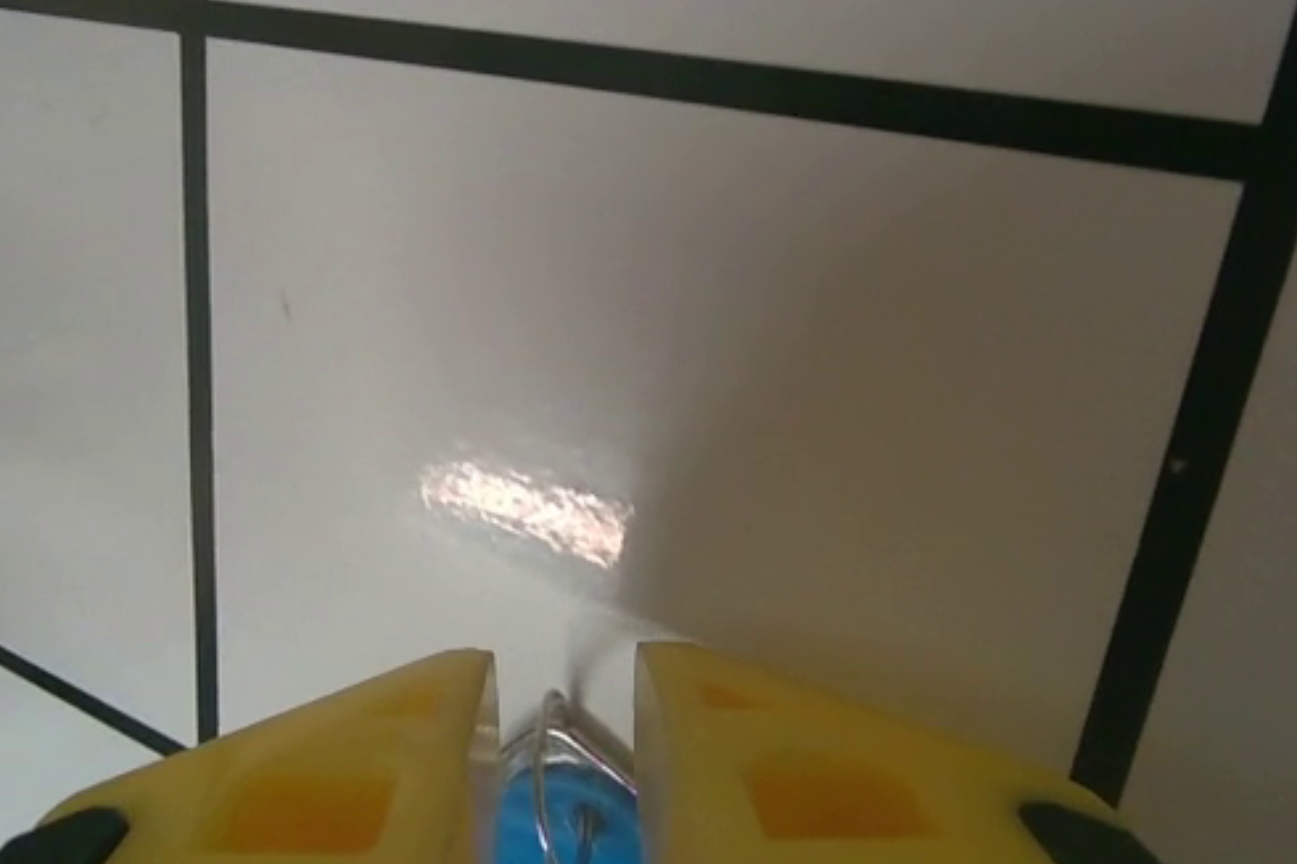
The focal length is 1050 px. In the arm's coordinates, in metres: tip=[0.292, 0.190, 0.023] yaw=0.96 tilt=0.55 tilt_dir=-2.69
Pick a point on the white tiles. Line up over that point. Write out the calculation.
White tiles: at (759, 358)
Going straight down, the gripper lands at: (625, 636)
Error right in the image ≈ 0.013 m
Error up in the image ≈ 0.030 m
Image right, in the arm's axes = (cos(yaw), sin(yaw)) = (cos(0.96), sin(0.96)) = (0.574, 0.819)
Image up, in the arm's axes = (-sin(yaw), cos(yaw)) = (-0.819, 0.574)
Move = error right × image right + error up × image up = 0.013 × (0.574, 0.819) + 0.030 × (-0.819, 0.574) = (-0.017, 0.028) m
New position = tip + move = (0.292, 0.190) + (-0.017, 0.028) = (0.275, 0.218) m
Length of the move = √((-0.017)² + 0.028²) = 0.033 m
Lined up before moving (within 0.02 m)? 0.033 ≥ 0.02, so no
